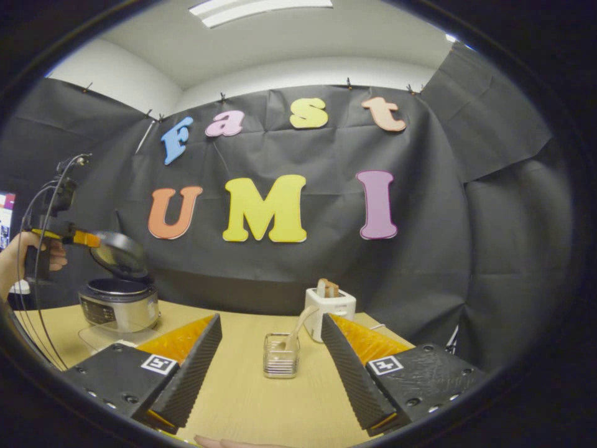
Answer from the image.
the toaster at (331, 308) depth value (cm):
49.5
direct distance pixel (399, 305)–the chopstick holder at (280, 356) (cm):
57.7
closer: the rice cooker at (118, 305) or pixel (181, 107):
rice cooker at (118, 305)
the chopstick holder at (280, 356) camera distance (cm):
31.7
